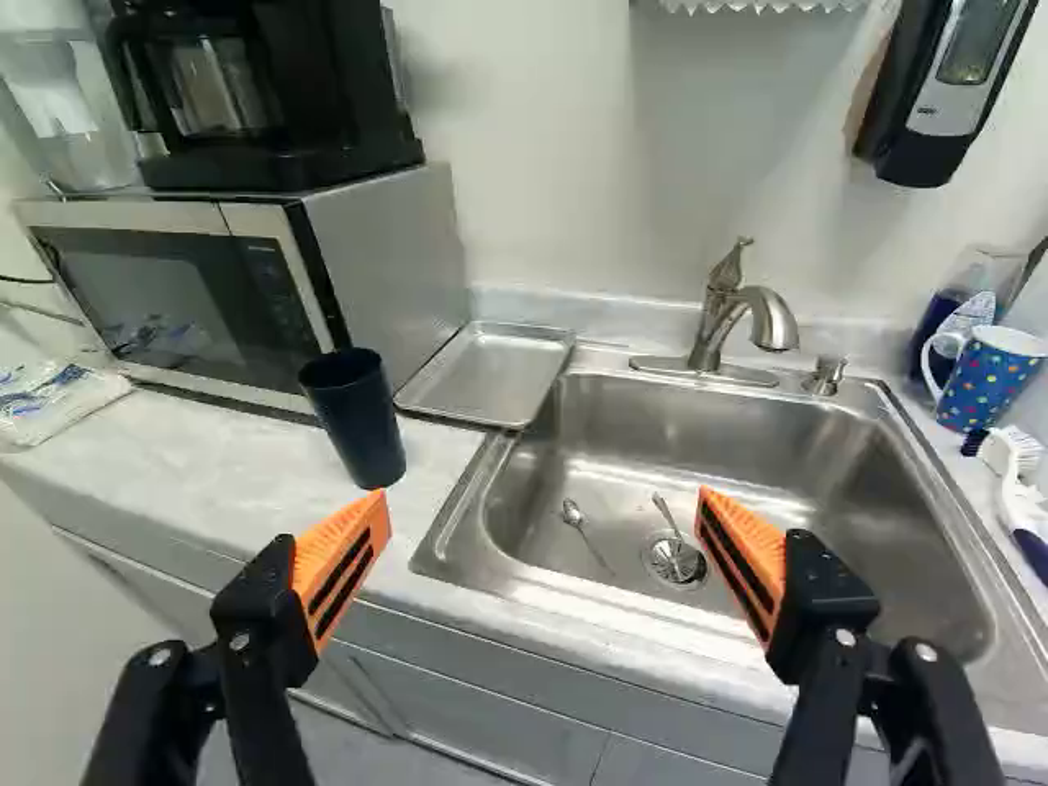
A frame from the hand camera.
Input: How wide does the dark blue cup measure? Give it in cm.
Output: 7.8 cm
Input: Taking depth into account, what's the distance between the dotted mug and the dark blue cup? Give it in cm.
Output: 82.3 cm
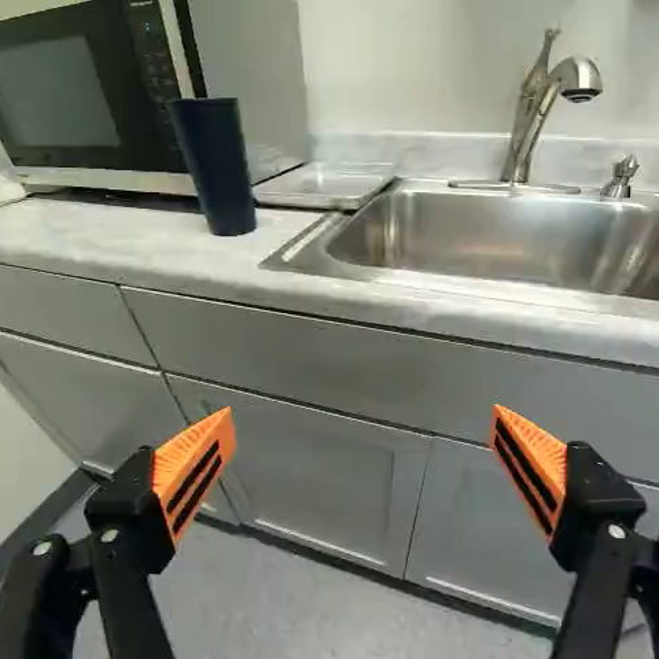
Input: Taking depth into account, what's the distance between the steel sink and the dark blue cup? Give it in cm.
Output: 65.7 cm
